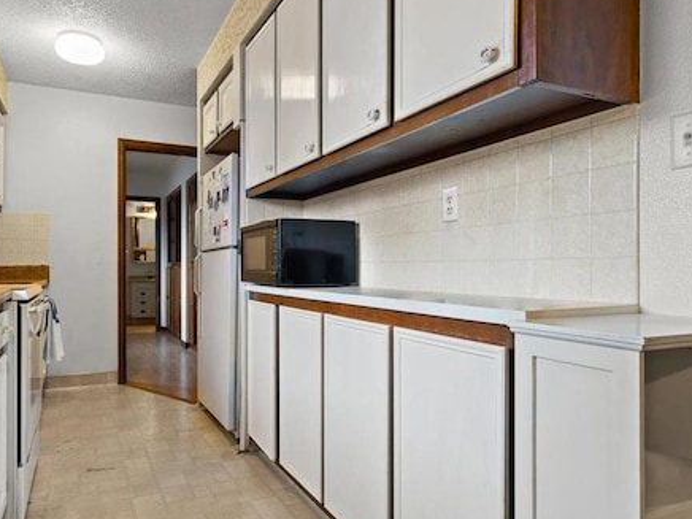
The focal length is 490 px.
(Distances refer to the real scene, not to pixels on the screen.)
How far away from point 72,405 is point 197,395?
2.85 ft

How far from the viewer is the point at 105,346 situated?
152 inches

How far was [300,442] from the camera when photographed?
1.89 m

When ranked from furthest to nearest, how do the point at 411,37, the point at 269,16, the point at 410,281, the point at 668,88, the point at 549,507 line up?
1. the point at 269,16
2. the point at 410,281
3. the point at 411,37
4. the point at 668,88
5. the point at 549,507

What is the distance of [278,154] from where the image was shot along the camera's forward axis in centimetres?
220

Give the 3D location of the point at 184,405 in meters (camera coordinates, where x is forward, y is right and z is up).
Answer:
(3.30, -1.15, -1.04)

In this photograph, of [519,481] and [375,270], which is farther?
[375,270]

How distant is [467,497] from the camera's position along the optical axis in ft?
3.61

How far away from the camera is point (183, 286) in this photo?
606 centimetres

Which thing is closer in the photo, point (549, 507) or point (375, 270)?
point (549, 507)

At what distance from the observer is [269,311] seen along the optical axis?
86.6 inches

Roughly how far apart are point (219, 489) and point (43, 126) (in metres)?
3.25

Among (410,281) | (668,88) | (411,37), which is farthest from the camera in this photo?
(410,281)

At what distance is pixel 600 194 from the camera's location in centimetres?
127

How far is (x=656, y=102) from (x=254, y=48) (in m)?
1.90

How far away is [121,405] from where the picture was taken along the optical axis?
128 inches

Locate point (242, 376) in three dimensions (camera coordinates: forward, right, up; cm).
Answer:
(253, -56, -63)

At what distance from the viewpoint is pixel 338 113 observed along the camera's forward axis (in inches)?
69.5

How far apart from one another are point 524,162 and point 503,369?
27.1 inches

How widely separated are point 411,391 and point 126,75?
11.2 ft

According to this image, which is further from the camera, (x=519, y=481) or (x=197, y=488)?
(x=197, y=488)

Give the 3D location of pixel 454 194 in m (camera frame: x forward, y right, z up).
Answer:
(1.68, 0.35, 0.21)

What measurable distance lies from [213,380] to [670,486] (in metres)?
2.44
